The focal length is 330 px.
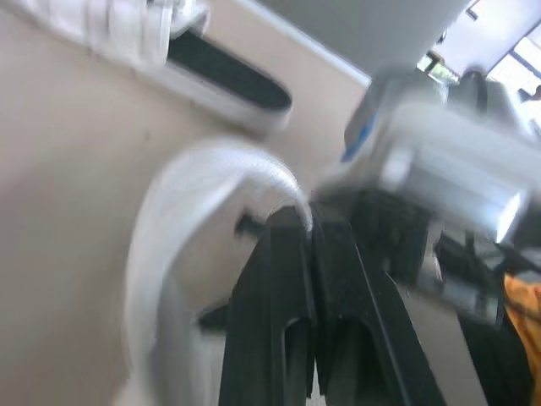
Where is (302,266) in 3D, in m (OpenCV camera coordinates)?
(0.006, 0.013, 0.065)

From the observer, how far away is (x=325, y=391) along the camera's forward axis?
64 mm

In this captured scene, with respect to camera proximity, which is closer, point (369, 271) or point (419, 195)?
point (369, 271)

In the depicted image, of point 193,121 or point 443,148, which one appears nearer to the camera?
point 443,148

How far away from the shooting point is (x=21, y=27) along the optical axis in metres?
0.243

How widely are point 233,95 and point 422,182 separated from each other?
20.7cm

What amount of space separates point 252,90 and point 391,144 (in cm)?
22.1

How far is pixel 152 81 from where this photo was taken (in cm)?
26.9

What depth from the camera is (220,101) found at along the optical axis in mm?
277

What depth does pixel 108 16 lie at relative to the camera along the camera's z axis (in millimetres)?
237

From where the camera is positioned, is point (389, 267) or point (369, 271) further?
point (389, 267)

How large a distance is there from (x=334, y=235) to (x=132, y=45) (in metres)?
0.249

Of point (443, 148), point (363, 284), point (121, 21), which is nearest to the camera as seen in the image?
point (363, 284)

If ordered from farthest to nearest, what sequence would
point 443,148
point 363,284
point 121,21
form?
point 121,21 > point 443,148 > point 363,284

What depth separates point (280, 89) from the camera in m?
0.331

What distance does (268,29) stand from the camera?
19.75 inches

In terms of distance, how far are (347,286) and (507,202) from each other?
2.83 inches

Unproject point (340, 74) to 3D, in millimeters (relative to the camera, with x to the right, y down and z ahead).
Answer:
(108, -202, 528)

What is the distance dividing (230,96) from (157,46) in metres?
0.065

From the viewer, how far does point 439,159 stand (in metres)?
0.100

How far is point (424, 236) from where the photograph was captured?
0.123 meters

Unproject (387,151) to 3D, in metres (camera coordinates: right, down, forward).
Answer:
(0.036, -0.015, 0.103)

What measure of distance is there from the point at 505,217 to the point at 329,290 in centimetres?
7.7
